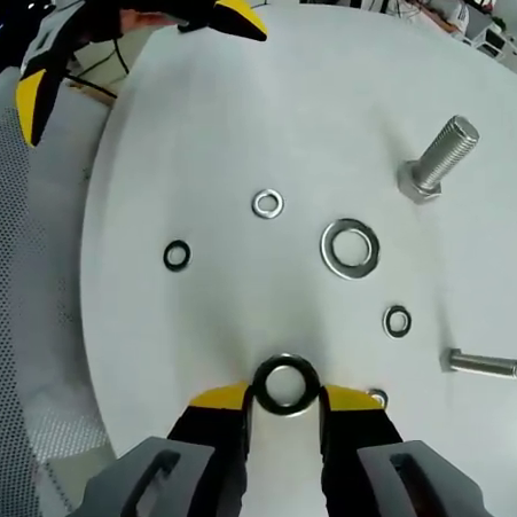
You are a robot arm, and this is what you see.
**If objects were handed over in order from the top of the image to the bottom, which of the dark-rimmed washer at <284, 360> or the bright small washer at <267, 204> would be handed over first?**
the bright small washer

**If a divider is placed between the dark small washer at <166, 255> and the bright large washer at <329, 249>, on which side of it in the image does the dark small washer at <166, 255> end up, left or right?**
left

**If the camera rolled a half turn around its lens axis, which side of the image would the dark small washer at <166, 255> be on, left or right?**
right

